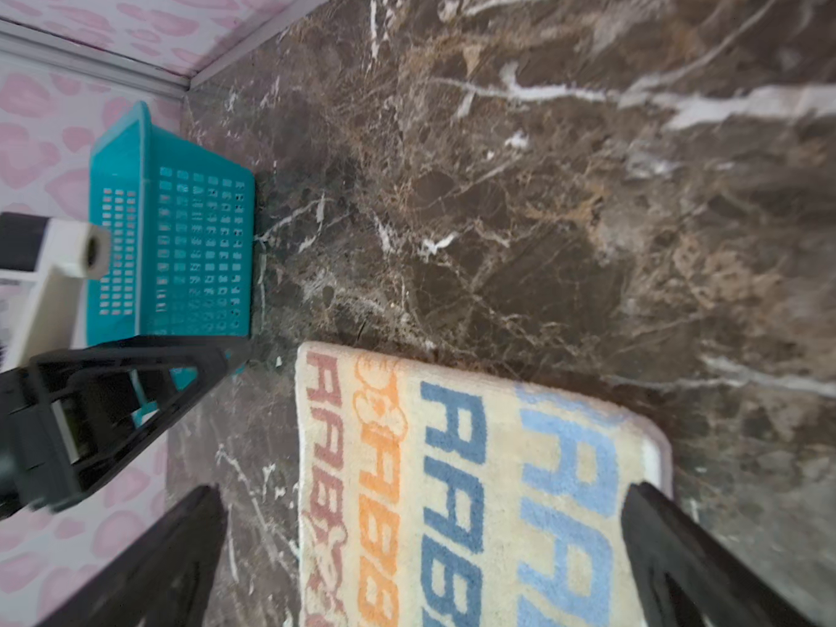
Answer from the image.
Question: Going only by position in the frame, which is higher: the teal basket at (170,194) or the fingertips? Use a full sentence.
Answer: In the frame, the teal basket at (170,194) appears higher than the fingertips.

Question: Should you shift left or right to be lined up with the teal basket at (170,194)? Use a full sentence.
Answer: Horizontally, the teal basket is offset from the gripper to the left.

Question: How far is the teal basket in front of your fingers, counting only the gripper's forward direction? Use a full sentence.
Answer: To be level with the teal basket, the gripper must still advance 0.28 m.

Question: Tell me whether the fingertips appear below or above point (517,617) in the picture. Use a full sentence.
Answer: The fingertips appear above point (517,617) in the picture.

